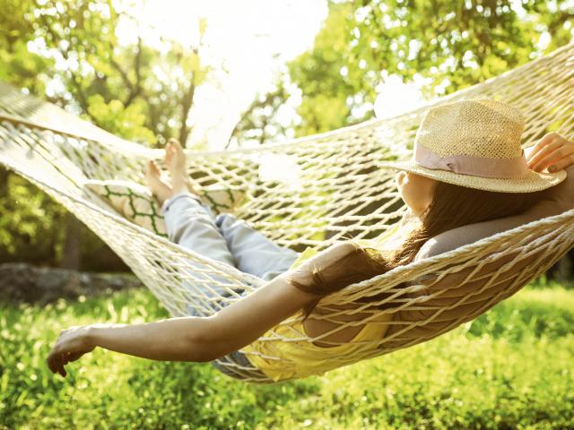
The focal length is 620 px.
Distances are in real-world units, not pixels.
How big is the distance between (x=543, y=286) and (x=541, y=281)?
161 mm

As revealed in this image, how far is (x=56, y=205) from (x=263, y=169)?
620 cm

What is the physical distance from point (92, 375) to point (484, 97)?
169cm

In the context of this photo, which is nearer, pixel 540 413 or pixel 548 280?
pixel 540 413

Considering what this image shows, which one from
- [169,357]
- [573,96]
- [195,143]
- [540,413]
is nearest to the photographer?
[169,357]

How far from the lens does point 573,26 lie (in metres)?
2.87

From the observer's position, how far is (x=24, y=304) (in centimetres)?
456

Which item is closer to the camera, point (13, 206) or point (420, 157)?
point (420, 157)

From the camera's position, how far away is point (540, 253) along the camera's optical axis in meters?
1.09

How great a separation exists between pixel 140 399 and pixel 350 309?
1.26 meters

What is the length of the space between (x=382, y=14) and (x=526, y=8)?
2.31 ft

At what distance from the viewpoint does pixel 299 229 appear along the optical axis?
2047 millimetres

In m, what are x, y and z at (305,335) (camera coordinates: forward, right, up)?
(1.13, 0.03, -0.22)

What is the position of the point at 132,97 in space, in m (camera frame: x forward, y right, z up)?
(6.60, -1.65, 1.26)

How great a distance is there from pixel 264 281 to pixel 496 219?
1.42 feet

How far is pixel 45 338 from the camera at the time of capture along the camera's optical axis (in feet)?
9.53

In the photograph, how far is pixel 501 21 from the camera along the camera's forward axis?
2.68m

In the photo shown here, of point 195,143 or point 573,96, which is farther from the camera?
point 195,143

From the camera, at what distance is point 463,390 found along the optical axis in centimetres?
219

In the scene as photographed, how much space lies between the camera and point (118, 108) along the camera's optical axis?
4.11 meters

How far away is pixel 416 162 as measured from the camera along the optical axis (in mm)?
1134

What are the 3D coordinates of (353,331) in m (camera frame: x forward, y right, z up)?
(1.14, 0.12, -0.21)

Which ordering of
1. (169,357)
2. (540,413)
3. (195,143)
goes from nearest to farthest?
(169,357) → (540,413) → (195,143)
